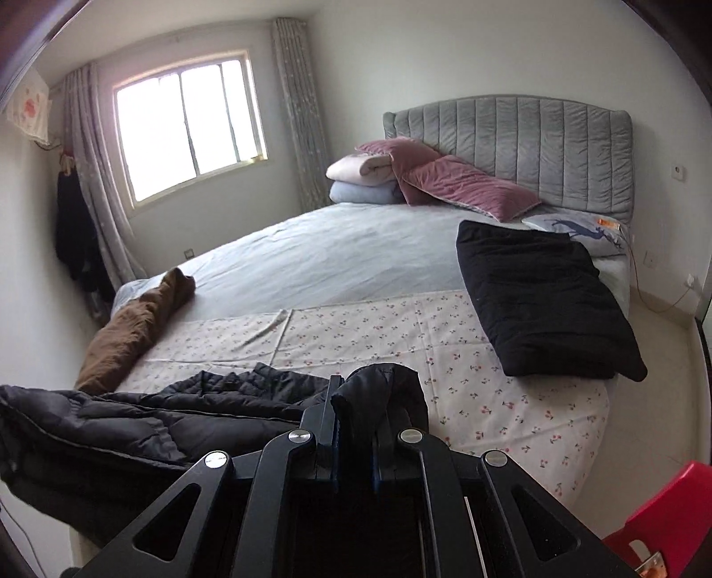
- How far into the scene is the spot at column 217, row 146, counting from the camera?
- Roughly 79.7 in from the viewpoint.
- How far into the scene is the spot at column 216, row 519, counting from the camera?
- Roughly 1.7 in from the viewpoint.
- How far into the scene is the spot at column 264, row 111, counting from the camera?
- Roughly 79.5 in from the viewpoint.
